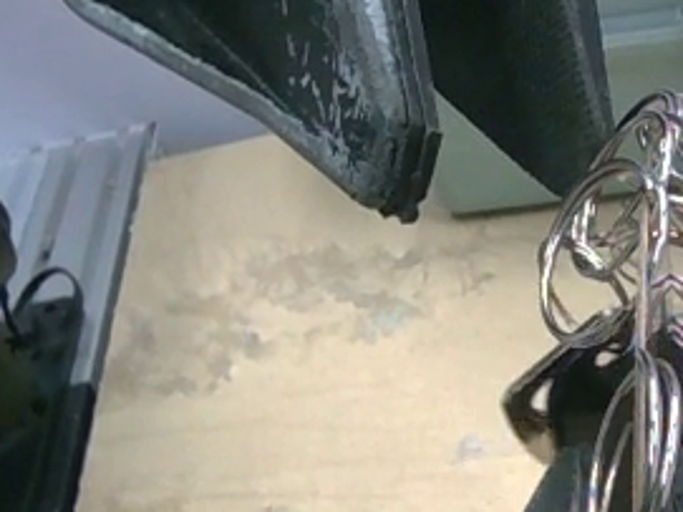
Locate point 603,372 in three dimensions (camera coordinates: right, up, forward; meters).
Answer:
(0.030, -0.014, 0.126)

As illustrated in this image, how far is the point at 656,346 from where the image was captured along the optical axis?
4.76 inches

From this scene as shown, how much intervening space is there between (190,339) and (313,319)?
66 millimetres

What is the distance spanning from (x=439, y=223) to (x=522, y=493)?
0.716 ft

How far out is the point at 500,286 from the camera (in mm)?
590

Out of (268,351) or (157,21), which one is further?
(268,351)

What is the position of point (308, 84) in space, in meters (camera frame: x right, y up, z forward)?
(-0.004, 0.022, 0.145)

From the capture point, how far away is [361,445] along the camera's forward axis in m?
0.526

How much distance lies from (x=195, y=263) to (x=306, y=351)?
0.124 m

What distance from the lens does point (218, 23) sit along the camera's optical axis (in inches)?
6.68

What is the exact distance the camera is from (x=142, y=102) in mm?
822

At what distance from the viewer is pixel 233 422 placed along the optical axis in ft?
1.846

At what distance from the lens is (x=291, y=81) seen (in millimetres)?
149

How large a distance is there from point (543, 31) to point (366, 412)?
402 mm

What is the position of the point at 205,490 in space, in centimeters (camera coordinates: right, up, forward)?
(-5.8, -10.6, 53.2)

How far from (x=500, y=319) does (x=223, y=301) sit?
0.163m

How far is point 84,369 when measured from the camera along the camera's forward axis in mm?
626

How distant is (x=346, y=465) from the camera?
1.695ft

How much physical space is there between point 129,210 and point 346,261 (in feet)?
0.554
